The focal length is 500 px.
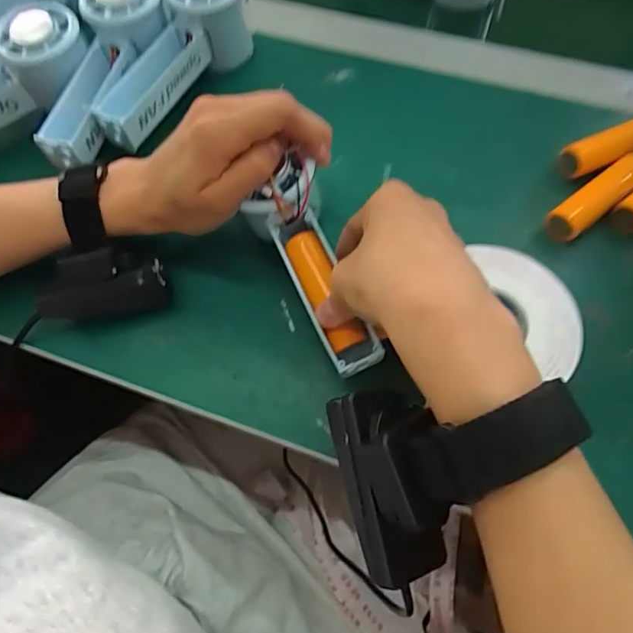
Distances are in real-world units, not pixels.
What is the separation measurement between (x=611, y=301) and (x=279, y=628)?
0.307 m

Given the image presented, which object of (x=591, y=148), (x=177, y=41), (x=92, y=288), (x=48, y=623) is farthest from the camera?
(x=177, y=41)

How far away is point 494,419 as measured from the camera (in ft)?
0.520

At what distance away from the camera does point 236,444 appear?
0.461 metres

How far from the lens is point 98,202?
0.278m

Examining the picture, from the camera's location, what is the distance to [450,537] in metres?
0.424

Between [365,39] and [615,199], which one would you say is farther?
[365,39]

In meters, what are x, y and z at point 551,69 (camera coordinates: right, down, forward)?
(0.184, -0.194, 0.376)

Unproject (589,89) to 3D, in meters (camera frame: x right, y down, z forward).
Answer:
(0.205, -0.172, 0.363)

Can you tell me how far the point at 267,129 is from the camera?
0.239 m

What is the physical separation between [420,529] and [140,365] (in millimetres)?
200

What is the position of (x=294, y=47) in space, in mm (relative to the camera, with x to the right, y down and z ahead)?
(-17, -219, 392)

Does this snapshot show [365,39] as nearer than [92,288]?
No

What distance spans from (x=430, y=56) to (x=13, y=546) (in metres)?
0.421

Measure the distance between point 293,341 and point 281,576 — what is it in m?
0.191

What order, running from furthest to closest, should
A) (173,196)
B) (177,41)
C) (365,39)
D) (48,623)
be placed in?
1. (365,39)
2. (177,41)
3. (173,196)
4. (48,623)

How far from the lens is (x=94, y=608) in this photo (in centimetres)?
17.6

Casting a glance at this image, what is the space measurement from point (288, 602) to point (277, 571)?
0.070 ft

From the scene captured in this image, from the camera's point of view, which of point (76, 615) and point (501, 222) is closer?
point (76, 615)

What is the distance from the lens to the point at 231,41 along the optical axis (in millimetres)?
363

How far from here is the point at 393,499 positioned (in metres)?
0.178

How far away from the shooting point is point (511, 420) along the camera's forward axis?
0.521 feet

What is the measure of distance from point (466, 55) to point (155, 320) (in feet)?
1.046
